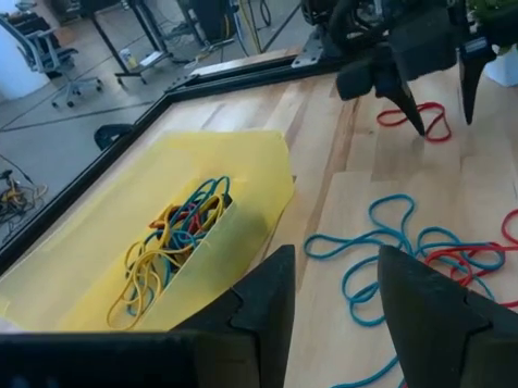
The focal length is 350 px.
In the tool frame, the translucent yellow bin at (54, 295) is offset from the fingertips by 25.7 centimetres to the left, 15.1 centimetres down and 19.2 centimetres forward.
Aligning the TCP with the white pot at (506, 70) requires a shift to the right.
For the jaws to point directly at the white pot at (506, 70), the camera frame direction is up.
